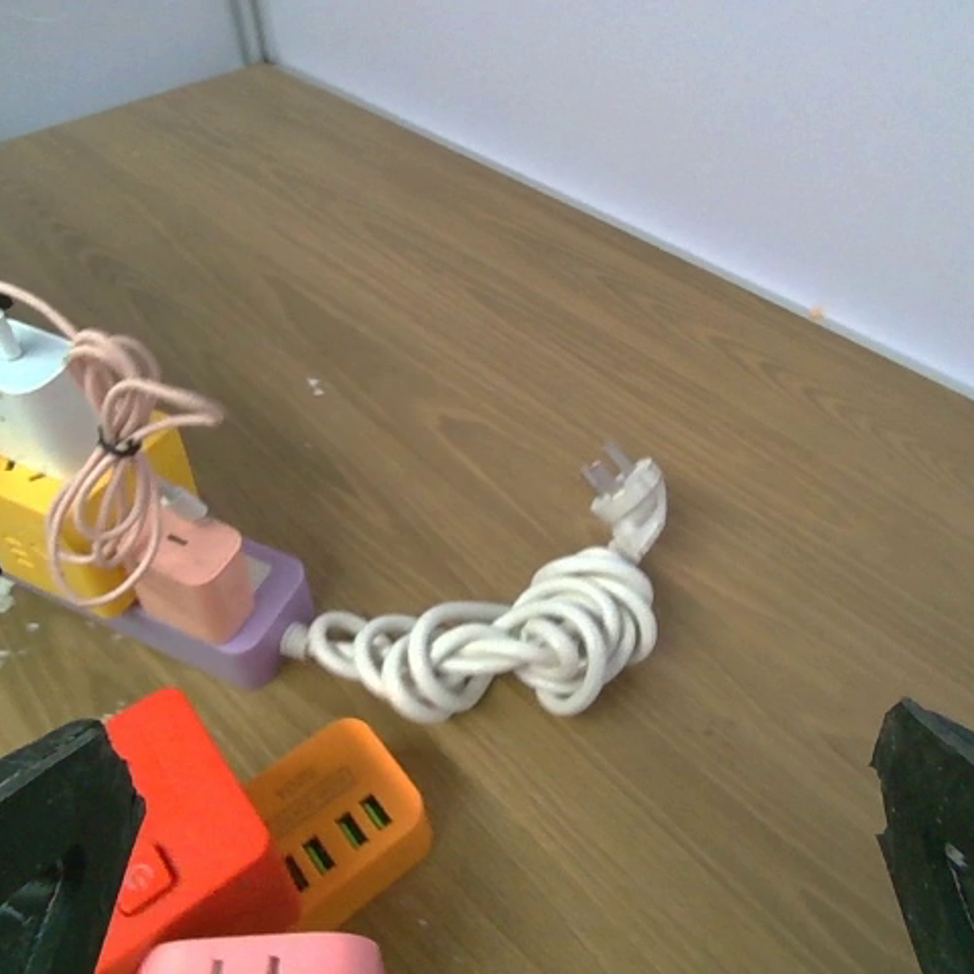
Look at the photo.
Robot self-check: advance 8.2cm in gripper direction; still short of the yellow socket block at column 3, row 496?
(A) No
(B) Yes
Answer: B
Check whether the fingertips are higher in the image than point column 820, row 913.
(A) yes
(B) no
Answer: A
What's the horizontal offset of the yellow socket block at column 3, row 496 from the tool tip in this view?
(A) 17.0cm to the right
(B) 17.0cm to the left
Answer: B
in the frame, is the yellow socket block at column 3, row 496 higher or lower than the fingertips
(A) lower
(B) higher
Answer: B
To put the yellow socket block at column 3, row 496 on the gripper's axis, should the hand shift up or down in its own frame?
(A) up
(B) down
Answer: B
